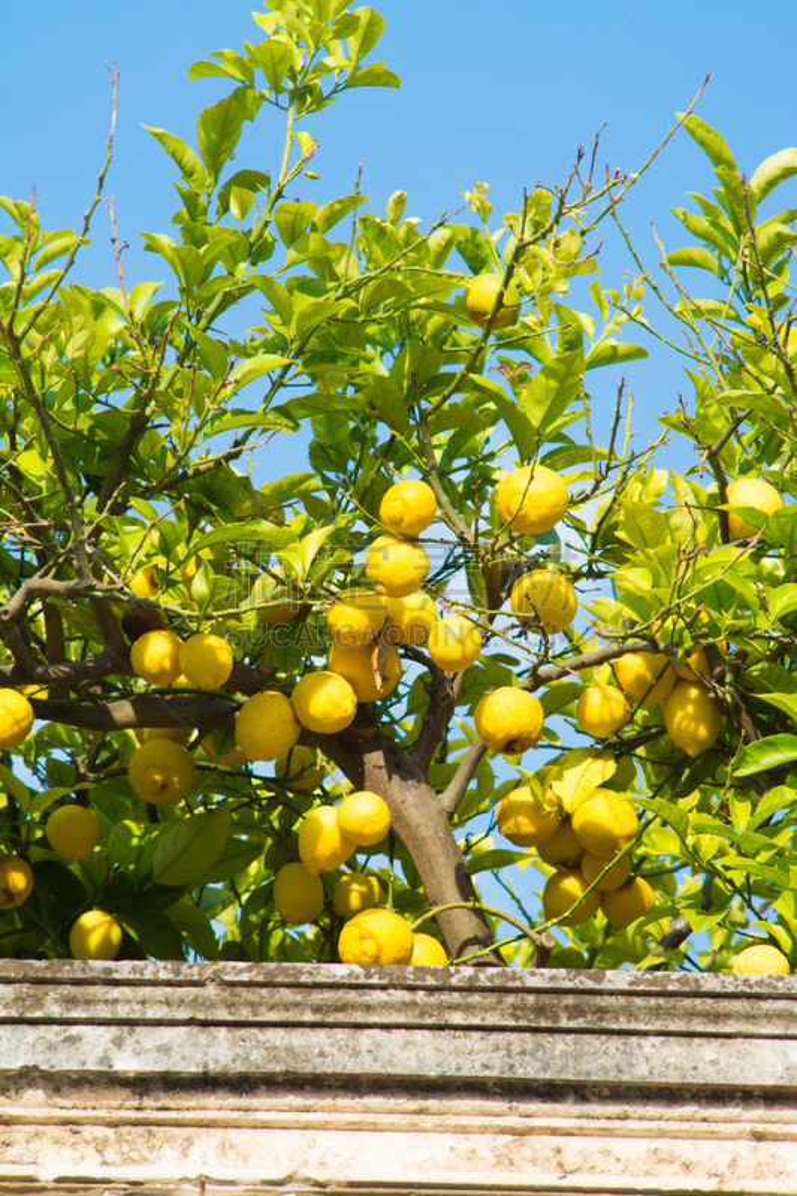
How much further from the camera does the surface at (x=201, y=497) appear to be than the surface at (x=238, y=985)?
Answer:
1.8 feet
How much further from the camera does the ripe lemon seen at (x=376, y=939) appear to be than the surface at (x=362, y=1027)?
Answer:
1.1 feet
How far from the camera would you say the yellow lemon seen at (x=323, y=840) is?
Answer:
5.2 feet
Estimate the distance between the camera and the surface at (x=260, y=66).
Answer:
5.7 feet
